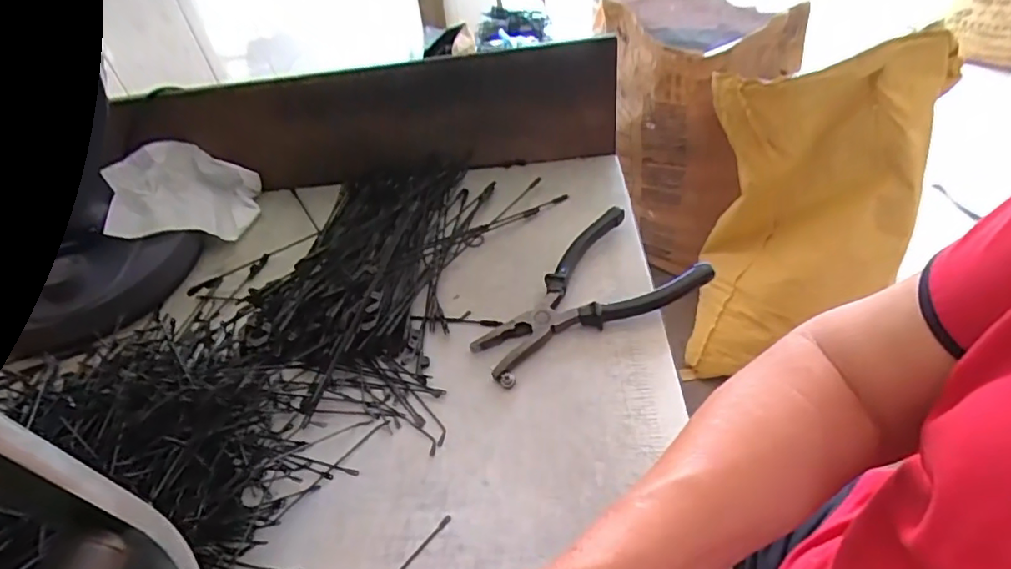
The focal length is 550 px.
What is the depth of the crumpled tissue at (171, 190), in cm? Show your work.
Edges: (102, 177), (261, 181)
True size across the line of sight: about 15.0 cm
Apparent size = sqrt((261 - 102)^2 + (181 - 177)^2) = 159 px
Depth = focal length * true size / apparent size = 550 * 15.0 / 159 = 51.9 cm
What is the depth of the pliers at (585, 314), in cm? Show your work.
Edges: (493, 377), (709, 263)
True size across the line of sight: about 18.2 cm
Apparent size = sqrt((709 - 493)^2 + (377 - 263)^2) = 244 px
Depth = focal length * true size / apparent size = 550 * 18.2 / 244 = 41.0 cm
